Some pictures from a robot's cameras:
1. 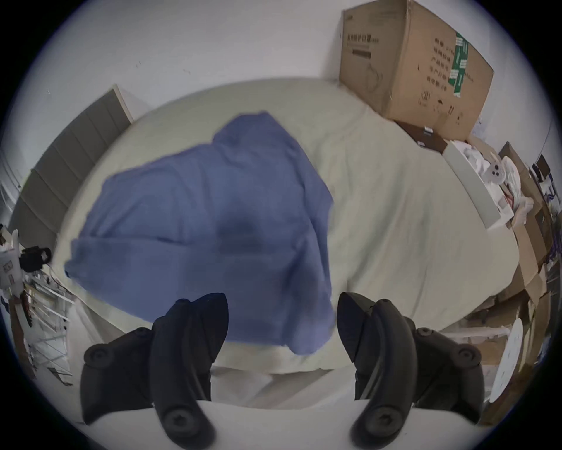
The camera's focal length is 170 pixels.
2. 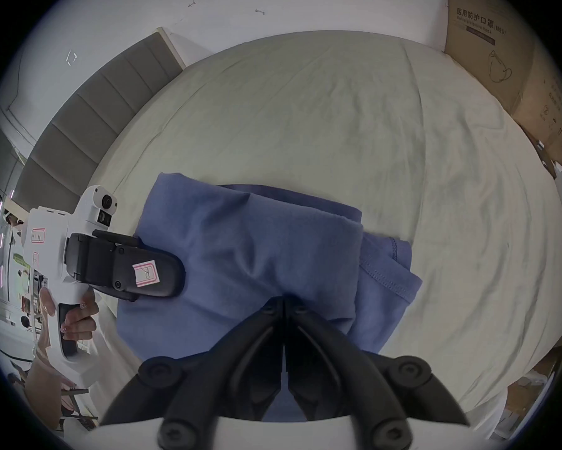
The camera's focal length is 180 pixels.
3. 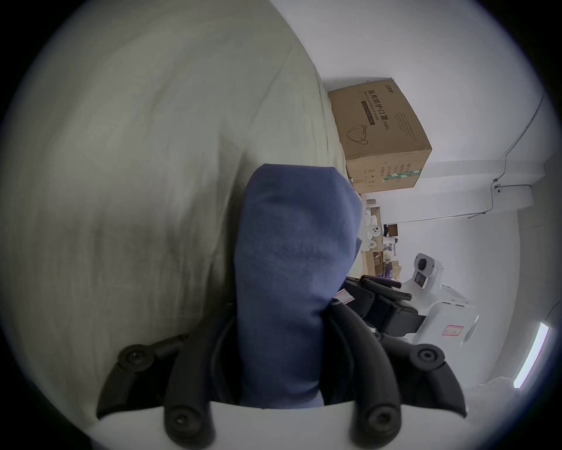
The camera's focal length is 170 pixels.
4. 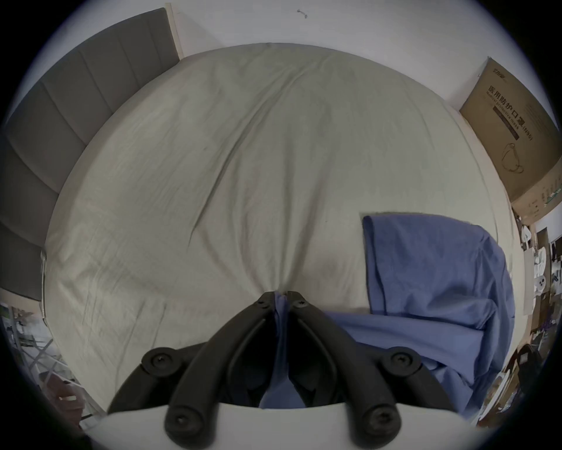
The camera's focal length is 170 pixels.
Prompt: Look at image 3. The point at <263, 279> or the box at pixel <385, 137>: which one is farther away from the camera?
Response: the box at pixel <385, 137>

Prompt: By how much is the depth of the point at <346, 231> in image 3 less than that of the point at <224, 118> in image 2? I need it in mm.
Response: 159mm

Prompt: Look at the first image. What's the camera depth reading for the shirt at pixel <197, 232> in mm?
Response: 247mm

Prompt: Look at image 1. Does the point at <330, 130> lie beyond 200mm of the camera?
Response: yes

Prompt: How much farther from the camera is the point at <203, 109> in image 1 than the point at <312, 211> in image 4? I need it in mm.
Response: 375mm

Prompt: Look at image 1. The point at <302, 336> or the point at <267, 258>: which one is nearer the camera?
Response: the point at <302, 336>

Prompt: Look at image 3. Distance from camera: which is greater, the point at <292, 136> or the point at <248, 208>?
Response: the point at <292, 136>

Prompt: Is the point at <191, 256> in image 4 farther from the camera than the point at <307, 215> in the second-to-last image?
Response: yes

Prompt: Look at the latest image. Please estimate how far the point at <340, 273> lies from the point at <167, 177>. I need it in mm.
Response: 193mm

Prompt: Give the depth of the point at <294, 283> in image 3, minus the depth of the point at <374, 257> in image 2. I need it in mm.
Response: -39mm

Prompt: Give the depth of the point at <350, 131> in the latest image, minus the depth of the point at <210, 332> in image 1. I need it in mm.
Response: 102mm

